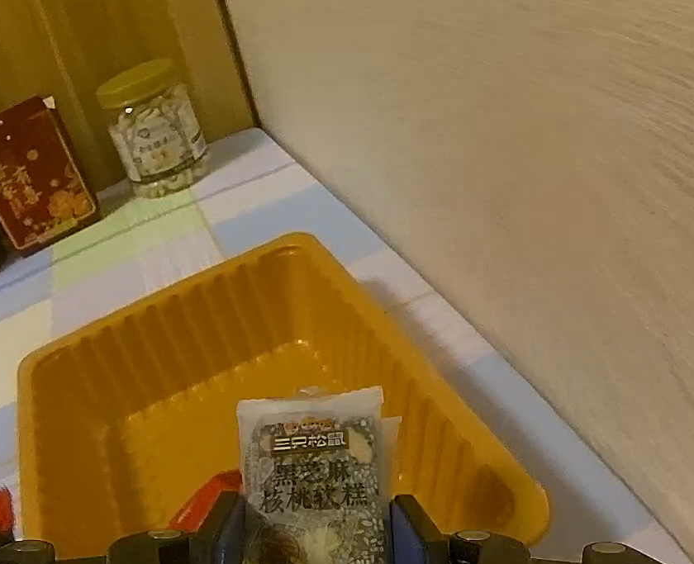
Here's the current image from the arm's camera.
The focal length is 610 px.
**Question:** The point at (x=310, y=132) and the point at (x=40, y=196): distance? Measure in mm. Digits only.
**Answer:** 305

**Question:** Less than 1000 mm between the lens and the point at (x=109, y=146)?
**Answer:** yes

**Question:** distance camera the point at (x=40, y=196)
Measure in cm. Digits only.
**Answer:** 62.1

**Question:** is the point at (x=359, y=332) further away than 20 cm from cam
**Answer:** yes

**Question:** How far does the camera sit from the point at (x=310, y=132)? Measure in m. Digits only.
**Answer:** 0.595

